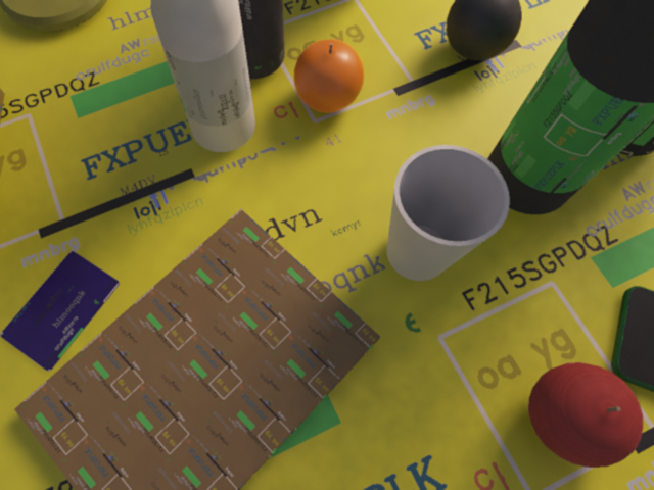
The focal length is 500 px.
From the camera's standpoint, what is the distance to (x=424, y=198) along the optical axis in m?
0.395

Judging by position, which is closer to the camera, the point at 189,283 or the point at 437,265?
the point at 437,265

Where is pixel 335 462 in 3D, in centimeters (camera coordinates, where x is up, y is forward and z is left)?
(-15.6, 36.0, -0.6)

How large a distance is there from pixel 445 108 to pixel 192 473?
0.379 metres

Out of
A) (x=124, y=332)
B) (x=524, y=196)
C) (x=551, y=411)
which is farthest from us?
(x=524, y=196)

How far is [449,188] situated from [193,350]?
0.227 m

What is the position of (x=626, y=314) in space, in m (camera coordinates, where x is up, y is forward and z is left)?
(-0.054, 0.405, -0.231)

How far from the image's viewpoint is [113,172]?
1.446 feet

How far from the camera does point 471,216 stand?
37.7 centimetres

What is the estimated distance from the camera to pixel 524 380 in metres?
0.390

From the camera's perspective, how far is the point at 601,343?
1.324 feet

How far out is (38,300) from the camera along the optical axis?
1.287ft

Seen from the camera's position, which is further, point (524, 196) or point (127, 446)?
point (524, 196)

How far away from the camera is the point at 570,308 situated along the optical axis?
1.355ft

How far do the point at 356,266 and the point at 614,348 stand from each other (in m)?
0.205

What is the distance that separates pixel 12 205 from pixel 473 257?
1.312 feet

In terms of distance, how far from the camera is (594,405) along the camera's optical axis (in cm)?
32.5

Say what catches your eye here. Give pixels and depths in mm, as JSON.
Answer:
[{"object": "cup", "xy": [442, 209], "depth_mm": 402}, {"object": "ball", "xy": [482, 27], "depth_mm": 453}, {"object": "card", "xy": [59, 310], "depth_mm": 390}]
